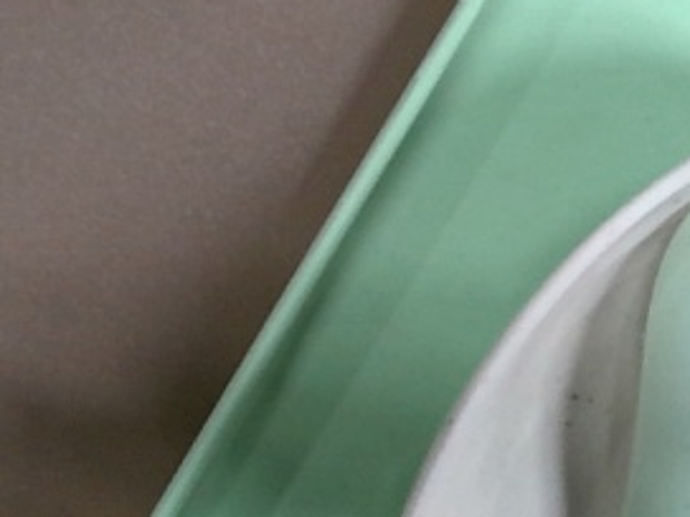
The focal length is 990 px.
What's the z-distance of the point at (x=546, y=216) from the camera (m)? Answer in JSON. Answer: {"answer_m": 0.199}
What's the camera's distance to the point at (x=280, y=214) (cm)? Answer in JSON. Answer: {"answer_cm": 18.6}
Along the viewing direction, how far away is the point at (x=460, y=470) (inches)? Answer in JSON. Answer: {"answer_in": 6.0}
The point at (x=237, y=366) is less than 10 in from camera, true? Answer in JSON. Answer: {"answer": true}
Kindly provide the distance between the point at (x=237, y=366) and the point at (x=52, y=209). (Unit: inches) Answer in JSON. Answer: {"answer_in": 1.7}
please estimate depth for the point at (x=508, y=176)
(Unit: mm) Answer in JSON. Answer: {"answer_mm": 196}
